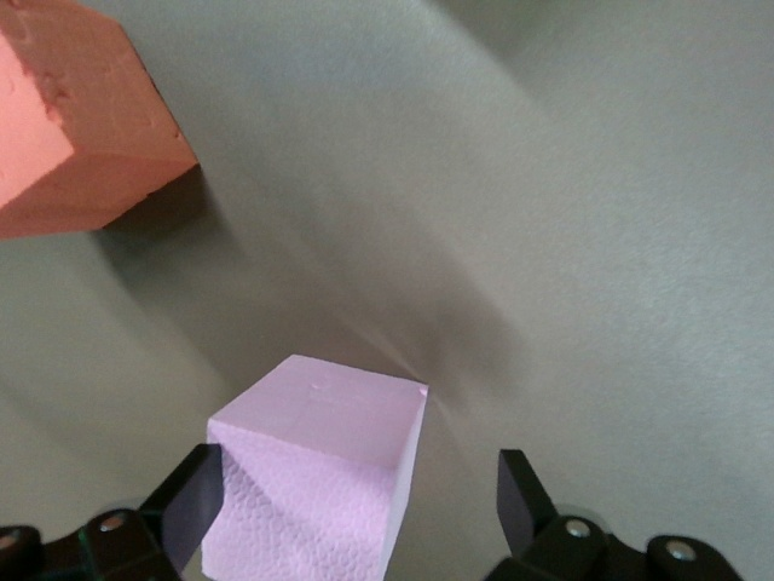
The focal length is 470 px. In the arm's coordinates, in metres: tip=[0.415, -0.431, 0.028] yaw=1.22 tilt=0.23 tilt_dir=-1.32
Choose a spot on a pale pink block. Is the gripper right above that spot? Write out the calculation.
Pale pink block: at (318, 441)
Going straight down, the gripper lands at: (361, 472)
Offset right in the picture ≈ -0.007 m
Offset up in the picture ≈ 0.024 m
Picture right, in the arm's axes = (cos(yaw), sin(yaw)) = (cos(1.22), sin(1.22)) = (0.344, 0.939)
Picture up, in the arm's axes = (-sin(yaw), cos(yaw)) = (-0.939, 0.344)
Move = offset right * picture right + offset up * picture up = -0.007 * (0.344, 0.939) + 0.024 * (-0.939, 0.344) = (-0.025, 0.002) m
New position = tip + move = (0.415, -0.431) + (-0.025, 0.002) = (0.390, -0.429) m
Length of the move = sqrt((-0.025)^2 + 0.002^2) = 0.025 m
Lined up (within 0.02 m)? 0.025 >= 0.02, so no
